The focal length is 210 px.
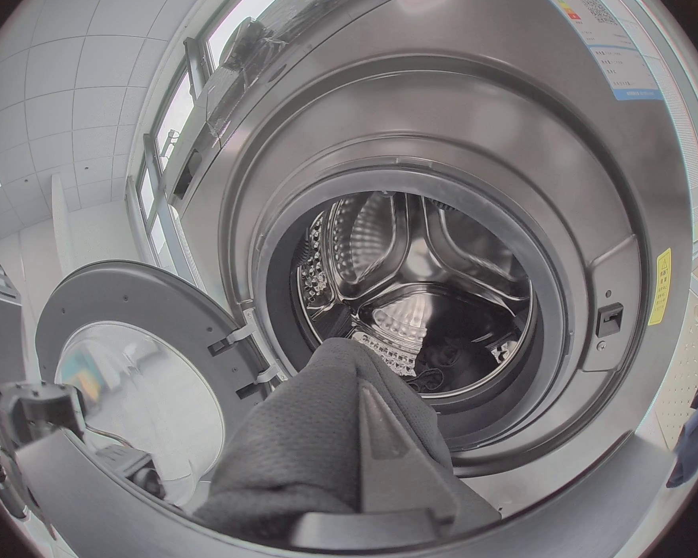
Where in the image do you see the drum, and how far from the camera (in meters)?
[437,355], 0.372 meters

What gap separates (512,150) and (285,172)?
171 millimetres

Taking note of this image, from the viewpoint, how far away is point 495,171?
3.71 inches

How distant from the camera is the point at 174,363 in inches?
8.59

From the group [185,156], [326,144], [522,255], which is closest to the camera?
[522,255]

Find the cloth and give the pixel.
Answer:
[301,444]

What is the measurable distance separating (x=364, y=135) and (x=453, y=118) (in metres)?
0.059

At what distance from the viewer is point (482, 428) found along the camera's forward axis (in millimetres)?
159

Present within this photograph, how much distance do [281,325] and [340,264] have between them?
11.21 inches

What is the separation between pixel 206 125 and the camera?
16.3 cm

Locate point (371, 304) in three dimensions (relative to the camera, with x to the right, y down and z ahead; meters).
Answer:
(0.058, 0.067, 0.529)

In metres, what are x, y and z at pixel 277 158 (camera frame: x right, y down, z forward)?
(-0.064, -0.109, 0.162)

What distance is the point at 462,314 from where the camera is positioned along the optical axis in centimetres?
42.7

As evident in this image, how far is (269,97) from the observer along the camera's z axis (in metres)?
0.127

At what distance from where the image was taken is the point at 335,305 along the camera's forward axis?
1.792 feet

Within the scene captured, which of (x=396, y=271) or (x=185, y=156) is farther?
(x=396, y=271)

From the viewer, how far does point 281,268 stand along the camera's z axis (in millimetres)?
242

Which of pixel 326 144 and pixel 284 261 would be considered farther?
pixel 284 261

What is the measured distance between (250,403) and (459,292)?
0.435 meters
